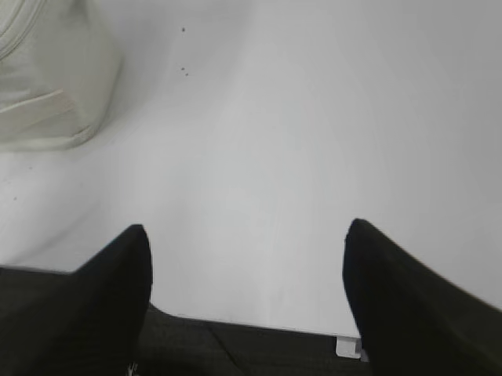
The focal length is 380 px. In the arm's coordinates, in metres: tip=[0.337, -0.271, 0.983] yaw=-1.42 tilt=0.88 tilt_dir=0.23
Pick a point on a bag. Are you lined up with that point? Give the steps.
Bag: pixel (60, 55)
Where the gripper would land if it went straight down: (269, 319)
Error right in the picture ~ -0.152 m
Error up in the picture ~ 0.184 m
Picture right, in the arm's axes = (cos(yaw), sin(yaw)) = (cos(-1.42), sin(-1.42)) = (0.150, -0.989)
Picture up, in the arm's axes = (-sin(yaw), cos(yaw)) = (0.989, 0.150)
Move = error right * picture right + error up * picture up = -0.152 * (0.150, -0.989) + 0.184 * (0.989, 0.150) = (0.159, 0.178) m
Goal = tip + move = (0.337, -0.271) + (0.159, 0.178) = (0.496, -0.093) m
Distance to move = sqrt(0.159**2 + 0.178**2) = 0.239 m
Lined up (within 0.02 m)? 0.239 >= 0.02, so no
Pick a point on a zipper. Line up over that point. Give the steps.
Zipper: pixel (16, 25)
Where the gripper would land if it went straight down: (269, 319)
Error right in the picture ~ -0.153 m
Error up in the picture ~ 0.169 m
Picture right, in the arm's axes = (cos(yaw), sin(yaw)) = (cos(-1.42), sin(-1.42)) = (0.150, -0.989)
Picture up, in the arm's axes = (-sin(yaw), cos(yaw)) = (0.989, 0.150)
Move = error right * picture right + error up * picture up = -0.153 * (0.150, -0.989) + 0.169 * (0.989, 0.150) = (0.144, 0.177) m
Goal = tip + move = (0.337, -0.271) + (0.144, 0.177) = (0.481, -0.094) m
Distance to move = sqrt(0.144**2 + 0.177**2) = 0.228 m
Lined up before the move (within 0.02 m)? 0.228 >= 0.02, so no
